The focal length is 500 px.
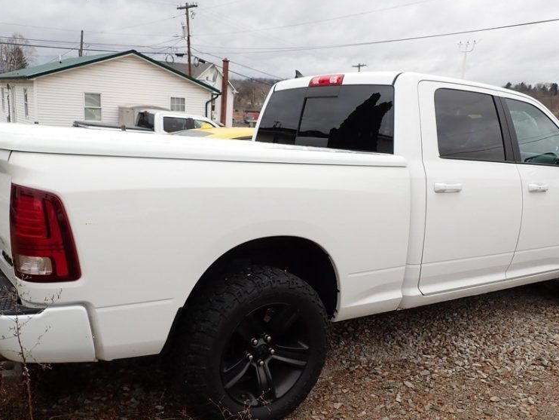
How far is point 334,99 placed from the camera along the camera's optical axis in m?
3.68

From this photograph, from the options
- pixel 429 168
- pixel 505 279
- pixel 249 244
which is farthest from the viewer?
pixel 505 279

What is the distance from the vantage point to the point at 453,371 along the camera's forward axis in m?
3.45

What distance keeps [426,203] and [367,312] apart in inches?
30.6

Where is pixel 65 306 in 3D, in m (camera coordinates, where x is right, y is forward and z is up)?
(-0.88, 2.08, -0.40)

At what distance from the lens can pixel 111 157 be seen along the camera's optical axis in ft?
6.89

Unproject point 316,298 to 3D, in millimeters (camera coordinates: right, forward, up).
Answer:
(202, 2709, -489)

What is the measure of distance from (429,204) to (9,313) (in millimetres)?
2355

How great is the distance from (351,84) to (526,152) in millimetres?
1504

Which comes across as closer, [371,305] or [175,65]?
[371,305]

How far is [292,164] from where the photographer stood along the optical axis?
2574 millimetres

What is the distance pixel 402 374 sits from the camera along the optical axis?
3.37 metres

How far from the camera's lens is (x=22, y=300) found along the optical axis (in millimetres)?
2093

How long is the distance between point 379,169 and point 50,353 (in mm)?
1928

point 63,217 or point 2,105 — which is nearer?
point 63,217

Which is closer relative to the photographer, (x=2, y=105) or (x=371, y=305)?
(x=371, y=305)

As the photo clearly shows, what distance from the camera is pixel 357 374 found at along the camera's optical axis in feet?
11.0

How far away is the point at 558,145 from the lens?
4.11 metres

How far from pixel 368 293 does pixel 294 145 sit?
4.64ft

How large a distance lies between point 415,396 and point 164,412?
1548 mm

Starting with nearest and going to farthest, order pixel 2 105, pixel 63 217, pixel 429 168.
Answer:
pixel 63 217 → pixel 429 168 → pixel 2 105

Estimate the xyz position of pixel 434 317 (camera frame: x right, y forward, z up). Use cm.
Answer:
(137, 432, -95)

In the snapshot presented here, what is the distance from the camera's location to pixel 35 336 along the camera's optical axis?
6.78 ft
